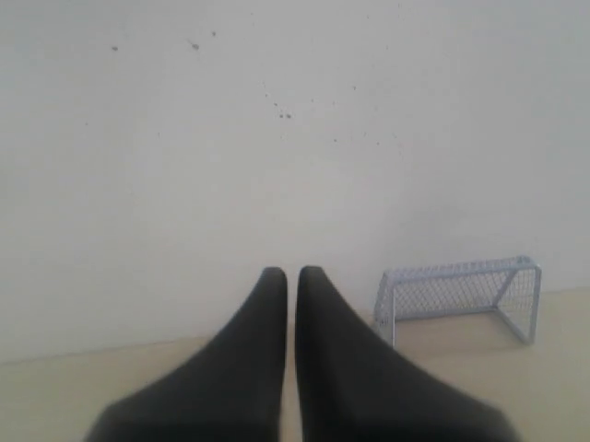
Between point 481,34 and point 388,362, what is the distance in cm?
59.3

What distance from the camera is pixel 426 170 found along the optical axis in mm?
635

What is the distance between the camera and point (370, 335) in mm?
82

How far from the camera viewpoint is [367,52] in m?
0.566

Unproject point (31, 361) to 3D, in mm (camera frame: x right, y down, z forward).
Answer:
(-384, 236, 673)

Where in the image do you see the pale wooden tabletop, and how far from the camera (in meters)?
(553, 369), 0.574 meters

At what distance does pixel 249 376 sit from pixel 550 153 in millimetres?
692

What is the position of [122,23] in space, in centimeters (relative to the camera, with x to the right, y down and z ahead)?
(-19.6, -20.4, 52.6)

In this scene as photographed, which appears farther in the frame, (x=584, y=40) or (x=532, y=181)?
(x=532, y=181)

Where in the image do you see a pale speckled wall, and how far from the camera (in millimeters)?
(277, 138), 597 millimeters

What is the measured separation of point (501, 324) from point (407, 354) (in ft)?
0.518

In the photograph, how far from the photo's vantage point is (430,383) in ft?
0.214

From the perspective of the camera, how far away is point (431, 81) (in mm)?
587

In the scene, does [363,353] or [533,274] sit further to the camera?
[533,274]

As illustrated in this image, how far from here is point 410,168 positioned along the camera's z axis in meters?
0.631

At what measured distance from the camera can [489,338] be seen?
642 millimetres

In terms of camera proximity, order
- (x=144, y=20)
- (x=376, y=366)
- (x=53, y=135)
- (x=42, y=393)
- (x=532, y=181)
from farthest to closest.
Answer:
(x=532, y=181), (x=42, y=393), (x=53, y=135), (x=144, y=20), (x=376, y=366)

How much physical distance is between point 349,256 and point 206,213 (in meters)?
0.219

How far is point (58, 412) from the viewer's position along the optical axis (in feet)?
1.879
